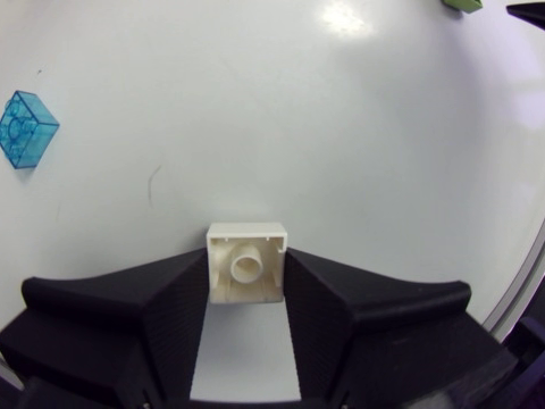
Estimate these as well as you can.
Q1. What is the depth value of the translucent blue brick at x=27, y=130?
(A) 24 millimetres
(B) 80 millimetres
(C) 54 millimetres
(D) 36 millimetres
A1. B

Q2. the depth at the white brick at x=246, y=264?
(A) 367 millimetres
(B) 52 millimetres
(C) 191 millimetres
(D) 100 millimetres
A2. D

Q3. Is it the case that the point at x=131, y=99 is closer to the camera than the point at x=363, y=140?
(A) Yes
(B) No
A3. A

Q4. Are the camera and the point at x=124, y=58 separated by more than 40 millimetres?
(A) No
(B) Yes
A4. B

